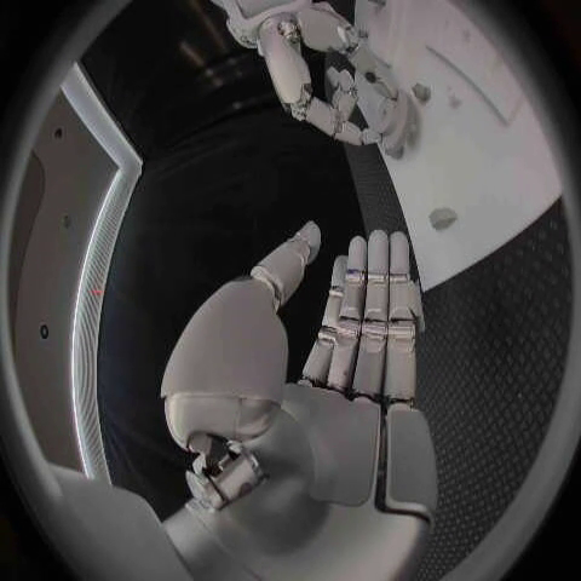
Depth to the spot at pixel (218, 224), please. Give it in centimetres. 81.6 centimetres or so.
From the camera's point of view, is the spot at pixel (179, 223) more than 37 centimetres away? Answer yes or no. Yes.
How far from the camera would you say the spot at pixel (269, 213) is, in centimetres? I'd estimate 73.2 centimetres.
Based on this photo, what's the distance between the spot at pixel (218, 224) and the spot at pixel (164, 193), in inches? Around 29.1 inches, point to point.
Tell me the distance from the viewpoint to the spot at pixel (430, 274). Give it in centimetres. I'd estimate 16.0 centimetres.
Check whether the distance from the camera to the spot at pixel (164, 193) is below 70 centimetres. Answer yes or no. No.
